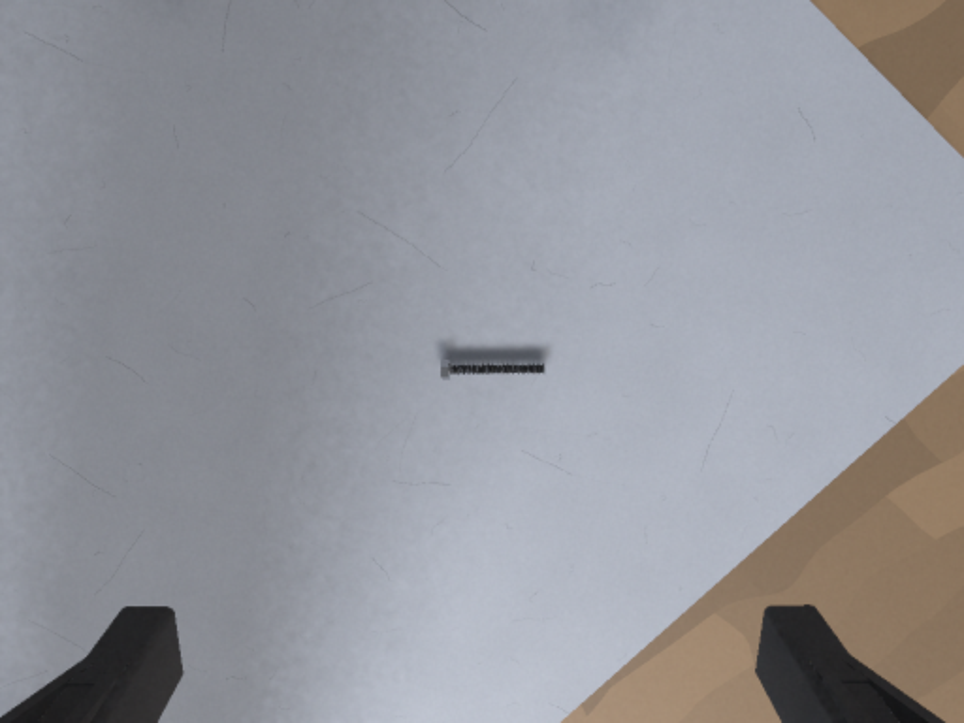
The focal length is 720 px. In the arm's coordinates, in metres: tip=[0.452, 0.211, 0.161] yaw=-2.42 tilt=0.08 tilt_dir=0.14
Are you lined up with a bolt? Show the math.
Bolt: at (486, 369)
Where the gripper would land: (492, 435)
Gap right in the image ≈ -0.001 m
Gap up in the image ≈ 0.018 m
Image right, in the arm's axes = (cos(yaw), sin(yaw)) = (cos(-2.42), sin(-2.42)) = (-0.751, -0.661)
Image up, in the arm's axes = (-sin(yaw), cos(yaw)) = (0.661, -0.751)
Move = gap right · image right + gap up · image up = -0.001 · (-0.751, -0.661) + 0.018 · (0.661, -0.751) = (0.013, -0.013) m
New position = tip + move = (0.452, 0.211) + (0.013, -0.013) = (0.465, 0.198) m
Length of the move = √(0.013² + (-0.013)²) = 0.018 m
Lined up (within 0.02 m)? 0.018 < 0.02, so yes
